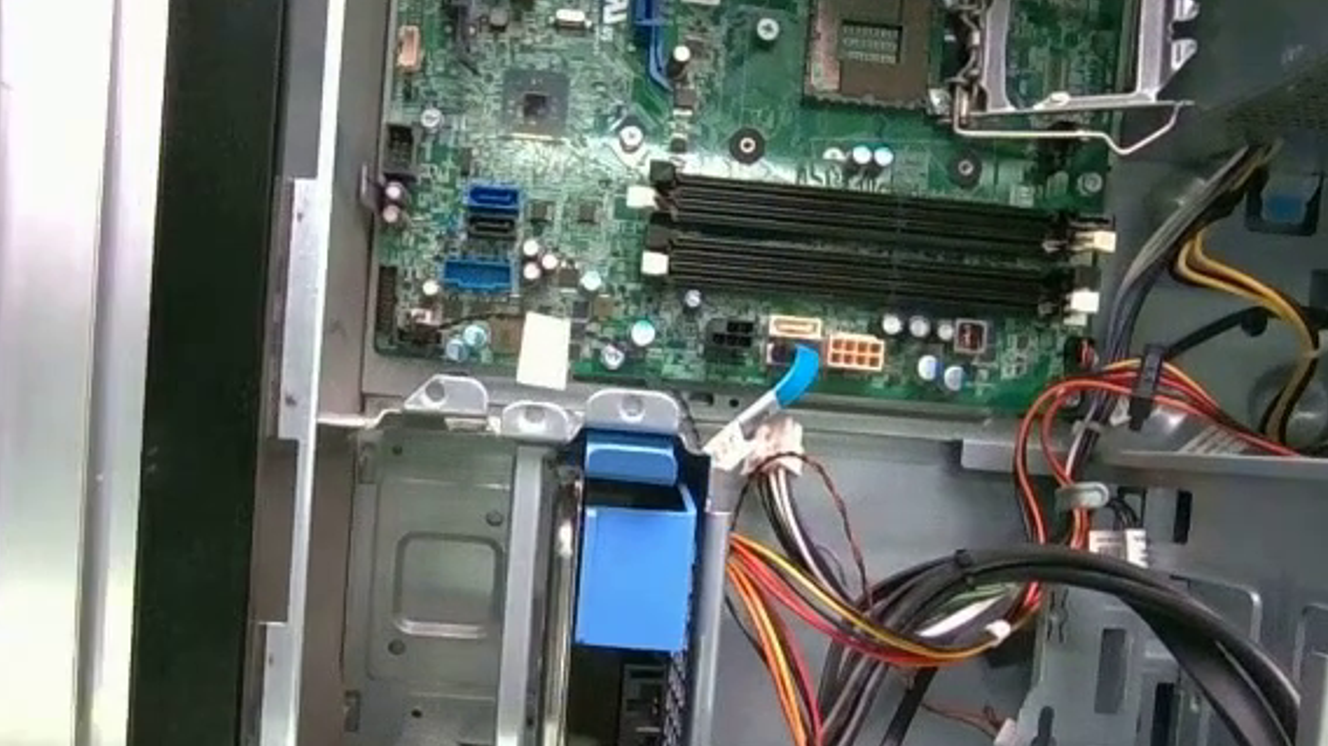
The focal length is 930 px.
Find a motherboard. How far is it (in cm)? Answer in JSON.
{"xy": [669, 139], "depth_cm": 30.8}
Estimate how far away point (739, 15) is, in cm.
30.8
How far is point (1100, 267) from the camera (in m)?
0.295
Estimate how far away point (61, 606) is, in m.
0.326
